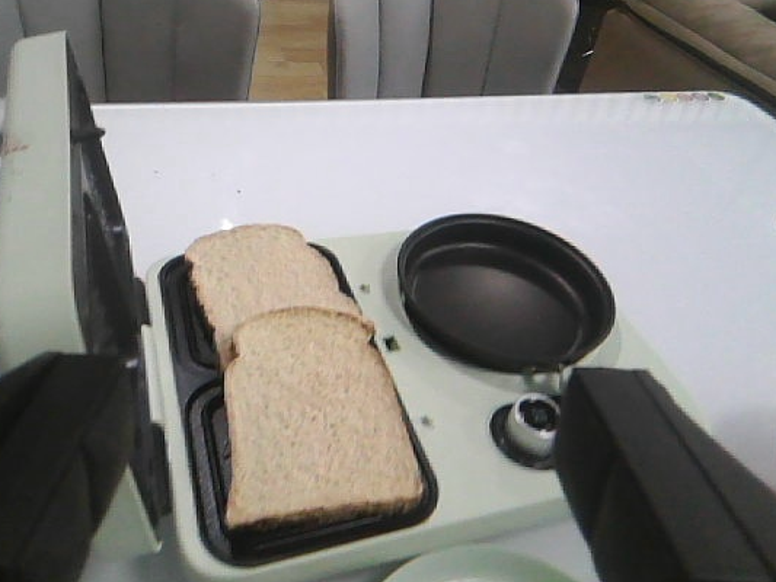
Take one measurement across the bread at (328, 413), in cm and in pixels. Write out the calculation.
Physical size ~ 10.2 cm
Opposite edges: (229, 422), (400, 407)
Size in the image = sqrt((400 - 229)**2 + (422 - 407)**2) = 172 px
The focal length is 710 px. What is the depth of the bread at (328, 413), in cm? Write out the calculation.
Depth = focal length * physical size / size in the image = 710 * 10.2 / 172 = 42.1 cm
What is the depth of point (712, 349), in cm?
62.3
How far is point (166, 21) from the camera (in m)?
1.20
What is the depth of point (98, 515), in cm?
9.3
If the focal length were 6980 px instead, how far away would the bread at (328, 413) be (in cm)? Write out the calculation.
Depth = focal length * physical size / size in the image = 6980 * 10.2 / 172 = 413.9 cm
